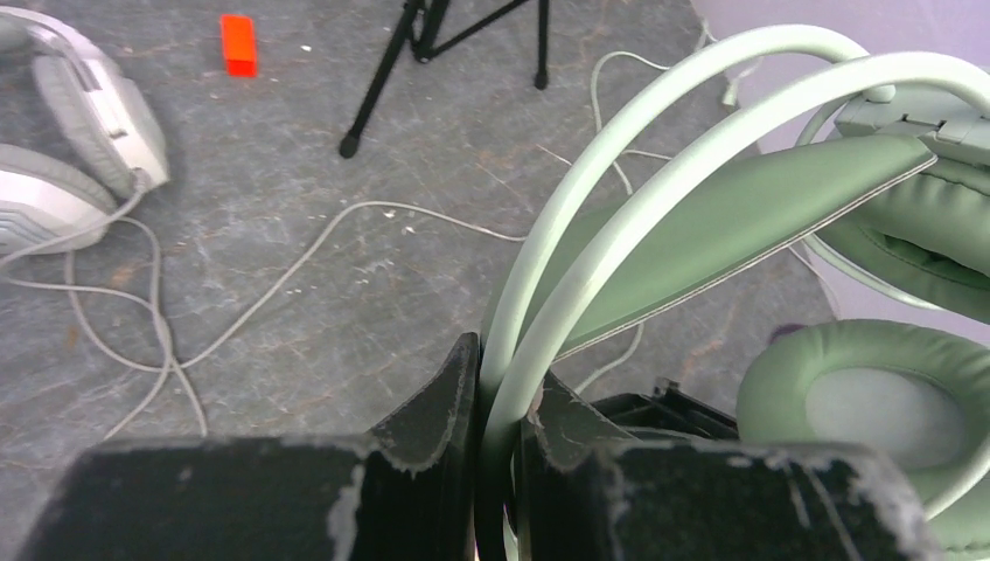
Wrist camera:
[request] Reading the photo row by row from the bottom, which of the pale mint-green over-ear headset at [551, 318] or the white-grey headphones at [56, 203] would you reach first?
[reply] The pale mint-green over-ear headset.
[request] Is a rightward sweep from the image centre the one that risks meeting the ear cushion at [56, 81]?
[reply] No.
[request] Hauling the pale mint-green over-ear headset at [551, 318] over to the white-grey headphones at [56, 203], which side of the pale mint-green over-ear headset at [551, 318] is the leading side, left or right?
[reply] Left.
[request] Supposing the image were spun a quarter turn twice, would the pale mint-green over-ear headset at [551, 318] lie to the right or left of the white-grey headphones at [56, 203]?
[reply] Left.
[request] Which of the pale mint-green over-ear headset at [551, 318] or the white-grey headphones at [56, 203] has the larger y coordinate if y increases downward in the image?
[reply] The pale mint-green over-ear headset.
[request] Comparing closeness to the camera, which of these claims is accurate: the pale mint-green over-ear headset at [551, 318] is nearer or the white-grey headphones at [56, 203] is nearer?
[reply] The pale mint-green over-ear headset is nearer.
